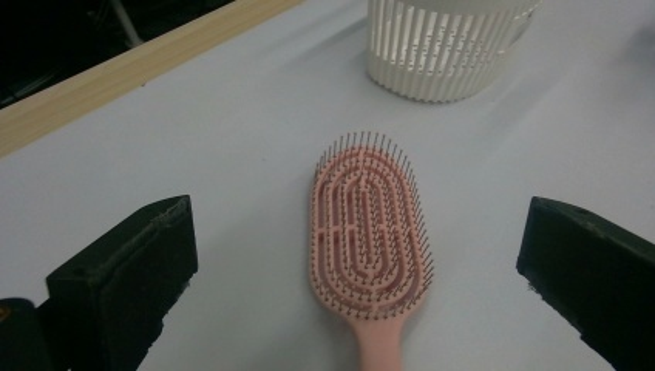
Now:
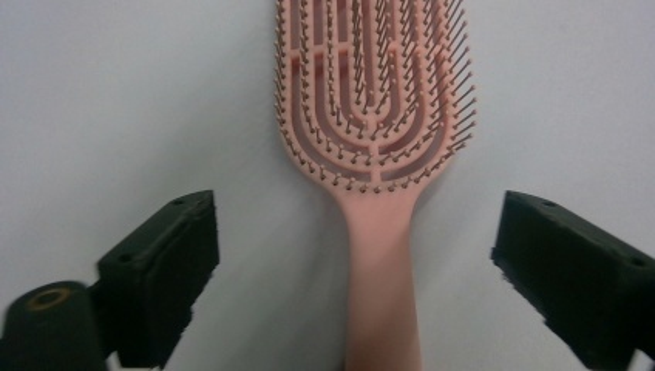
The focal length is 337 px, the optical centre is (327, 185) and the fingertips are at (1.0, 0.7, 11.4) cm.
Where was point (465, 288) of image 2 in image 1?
out of view
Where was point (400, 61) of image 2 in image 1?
[387, 236]
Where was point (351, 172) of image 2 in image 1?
[358, 306]
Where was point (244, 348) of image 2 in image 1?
out of view
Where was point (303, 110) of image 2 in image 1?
[326, 265]
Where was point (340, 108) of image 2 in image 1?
[351, 265]
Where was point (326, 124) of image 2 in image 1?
[342, 275]
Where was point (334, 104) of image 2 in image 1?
[346, 262]
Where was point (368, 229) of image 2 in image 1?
[371, 342]
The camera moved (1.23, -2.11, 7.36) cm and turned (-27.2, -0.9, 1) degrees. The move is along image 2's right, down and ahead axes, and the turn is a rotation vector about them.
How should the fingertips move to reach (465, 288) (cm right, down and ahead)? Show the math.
Same point in image 1: out of view, so can't triangulate
Depth by eye ≈ 13.3 cm
Right of the camera = (x - centre x) × depth / focal length = (465 - 327) × 13.3 / 337 = 5.4 cm
Down from the camera = (y - centre y) × depth / focal length = (288 - 185) × 13.3 / 337 = 4.1 cm
Offset = (right, down, depth) - fingertips = (5.4, 4.1, 13.3) - (1.0, 0.7, 11.4) = (4.4, 3.4, 1.9) cm
Is that point where the fingertips would close? no
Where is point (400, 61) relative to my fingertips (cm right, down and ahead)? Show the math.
Same point in image 1: (387, 236)
Lens distortion: small
Corrected for the turn = (387, 236) rotated by (27.2, 0.9, -1) degrees = (395, 70)
Parallax in y = 70 - 61 = 9 px, too small to triangulate
Depth by eye ≈ 13.1 cm
Right of the camera = (x - centre x) × depth / focal length = (400 - 327) × 13.1 / 337 = 2.8 cm
Down from the camera = (y - centre y) × depth / focal length = (61 - 185) × 13.1 / 337 = -4.8 cm
Offset = (right, down, depth) - fingertips = (2.8, -4.8, 13.1) - (1.0, 0.7, 11.4) = (1.8, -5.5, 1.7) cm
Is that point where the fingertips would close? no
